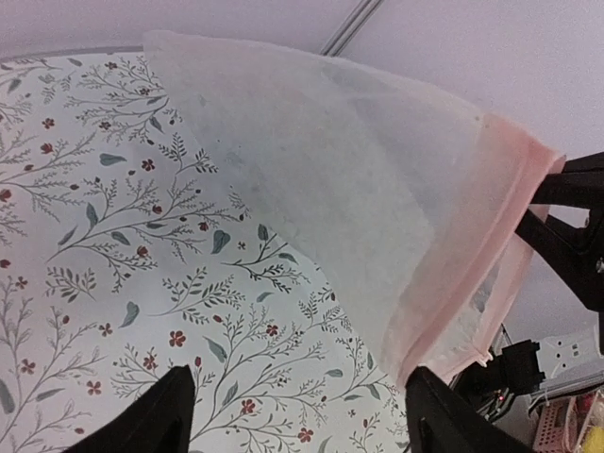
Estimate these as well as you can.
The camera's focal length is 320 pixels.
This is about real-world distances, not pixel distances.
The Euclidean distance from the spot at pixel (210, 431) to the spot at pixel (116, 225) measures 22.3 centimeters.
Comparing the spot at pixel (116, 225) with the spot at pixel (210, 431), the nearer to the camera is the spot at pixel (210, 431).
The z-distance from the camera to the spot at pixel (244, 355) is 30.5 centimeters.
